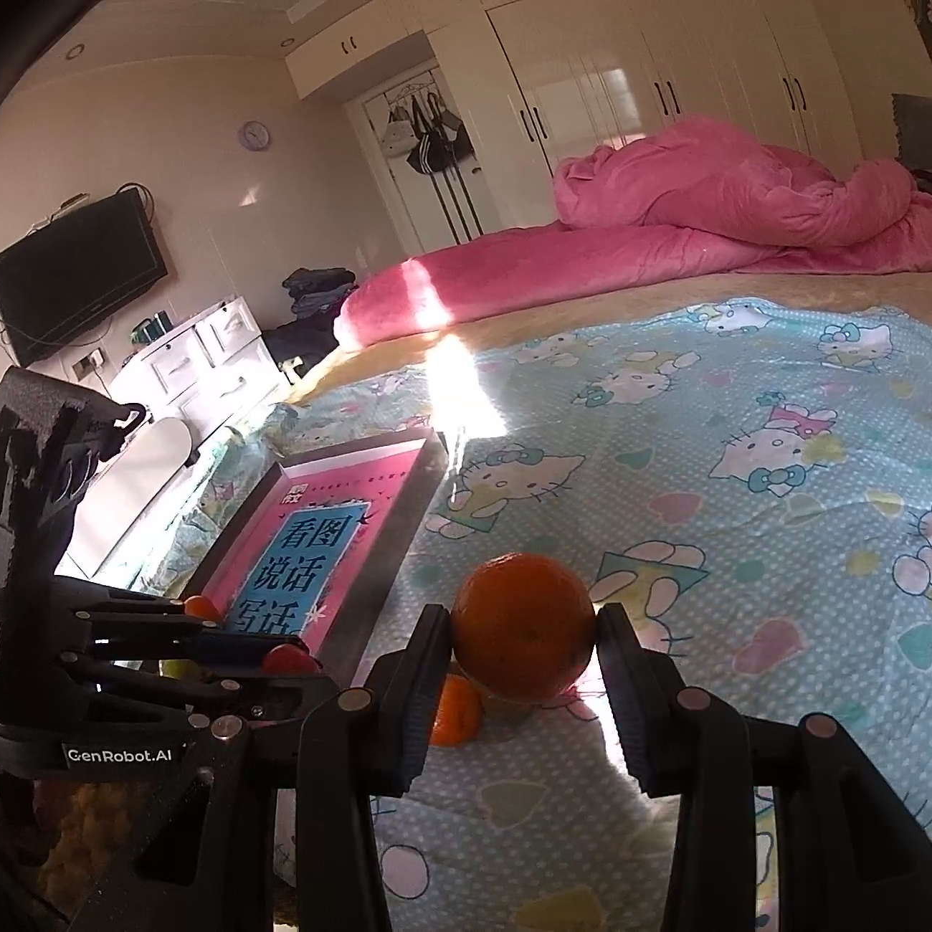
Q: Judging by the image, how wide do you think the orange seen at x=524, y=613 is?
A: approx. 3.7cm
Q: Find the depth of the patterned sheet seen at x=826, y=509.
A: approx. 22.5cm
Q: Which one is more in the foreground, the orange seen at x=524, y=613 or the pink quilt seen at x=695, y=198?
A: the orange
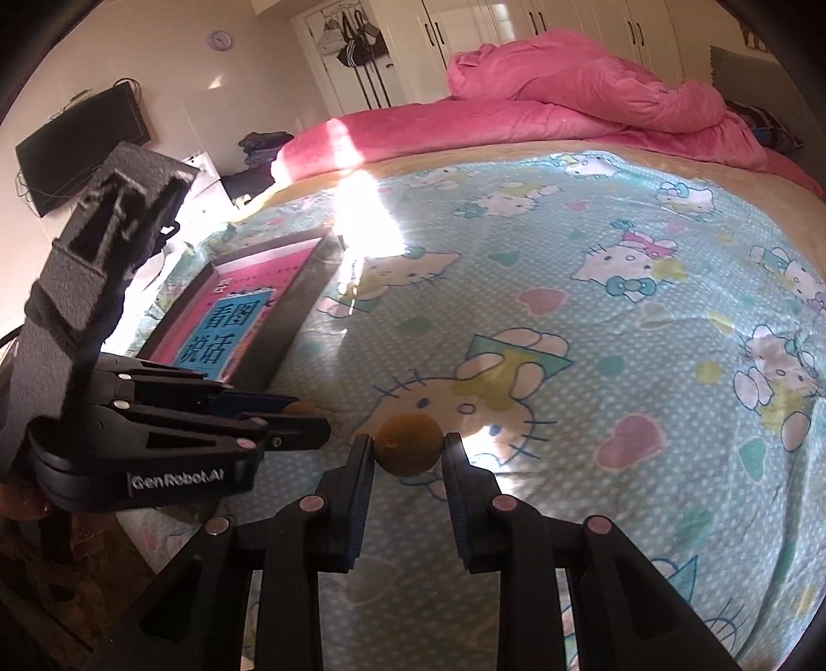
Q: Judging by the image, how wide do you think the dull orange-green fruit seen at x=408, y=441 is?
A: approx. 2.5cm
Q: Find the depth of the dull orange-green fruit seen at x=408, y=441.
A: approx. 10.9cm
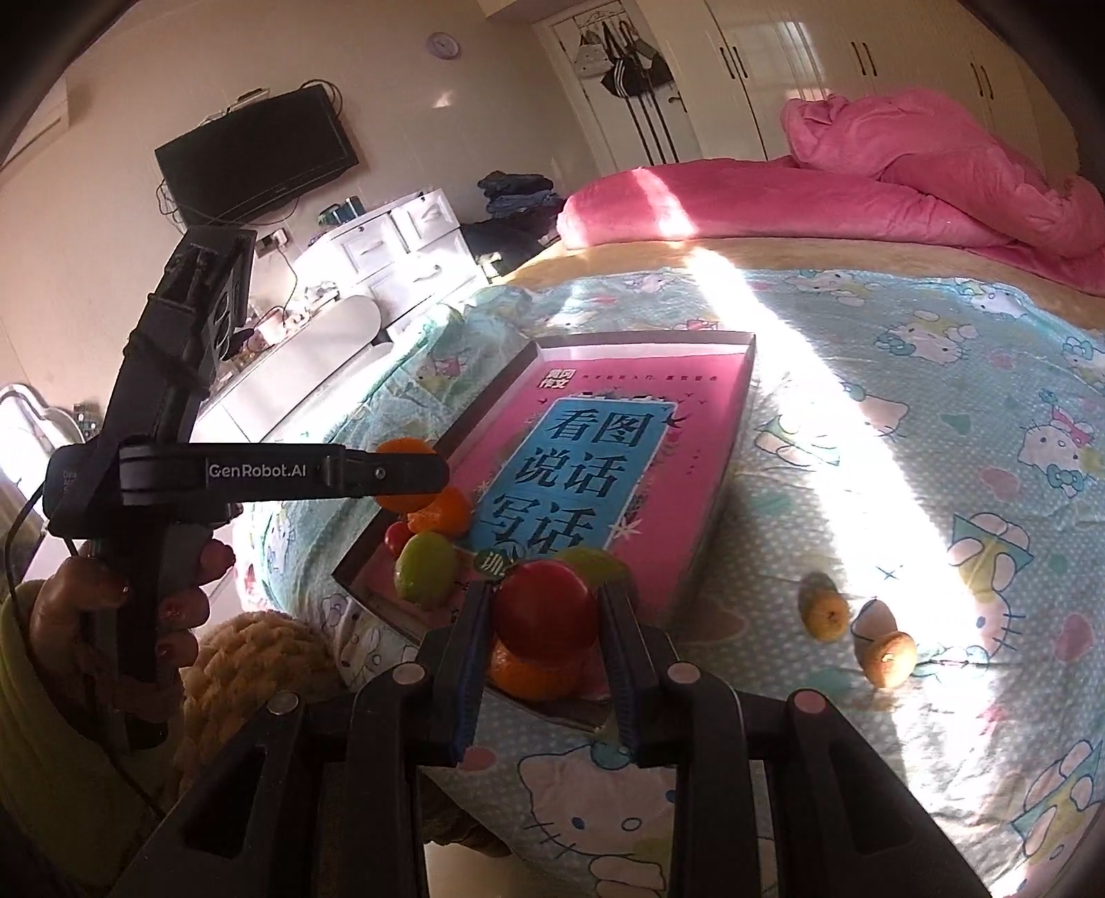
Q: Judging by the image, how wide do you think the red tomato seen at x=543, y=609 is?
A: approx. 2.8cm
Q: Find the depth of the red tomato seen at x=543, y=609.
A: approx. 10.7cm
